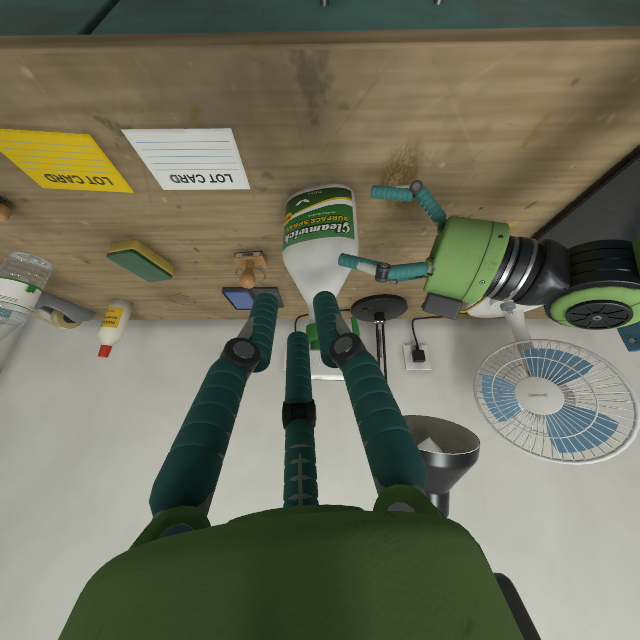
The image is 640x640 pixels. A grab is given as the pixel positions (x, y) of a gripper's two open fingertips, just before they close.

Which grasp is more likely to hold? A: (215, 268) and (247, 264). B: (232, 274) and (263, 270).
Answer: B

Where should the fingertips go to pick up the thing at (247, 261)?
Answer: [[238, 273], [258, 271]]

